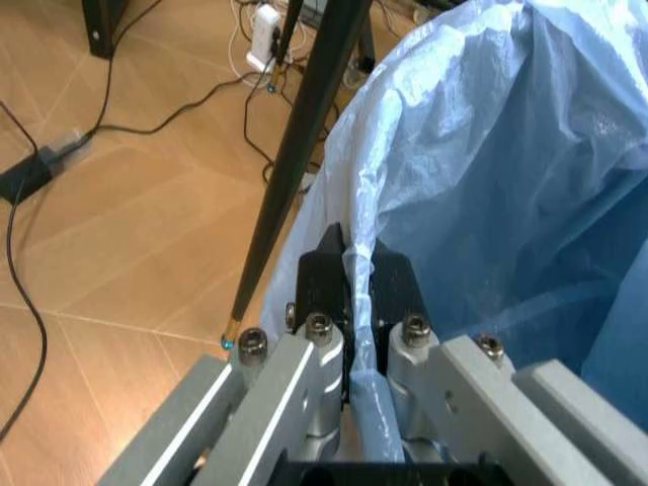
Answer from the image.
How far into the scene is the spot at pixel x=248, y=191, counting from the camera?
=> 97.3 cm
Verify: the spot at pixel x=484, y=59 has smaller depth from the camera than the spot at pixel x=221, y=106.
=> Yep
If you stretched a string from the spot at pixel x=109, y=128 straight to the spot at pixel x=484, y=59, how long would it be?
=> 104.1 cm
Which lies at a shorter distance from the camera: the spot at pixel x=214, y=73 or the spot at pixel x=109, y=128?
=> The spot at pixel x=109, y=128
Estimate the real-world distance between the spot at pixel x=214, y=73 and the spot at pixel x=221, y=106.
=> 13.3 cm
How far is the spot at pixel x=172, y=299 from me, looking through this camera?
=> 76.3 cm
Roughly how far is the spot at pixel x=248, y=191 from the spot at pixel x=198, y=137 in the actual scene?
=> 20.8 cm
